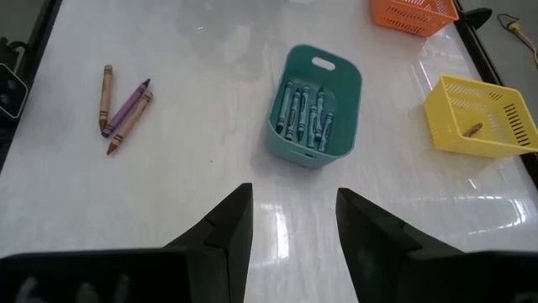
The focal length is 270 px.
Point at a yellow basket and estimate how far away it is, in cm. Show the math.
Pixel: (483, 117)
Opposite edges: (476, 156), (487, 83)
Size in pixels = √((487 − 476)² + (156 − 83)²) = 74 px
Physical size ≈ 12.2 cm
Depth = focal length × physical size ÷ size in pixels = 270 × 12.2 ÷ 74 = 44.5 cm
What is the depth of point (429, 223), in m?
0.36
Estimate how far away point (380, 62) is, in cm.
47.7
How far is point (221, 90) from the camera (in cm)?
37.3
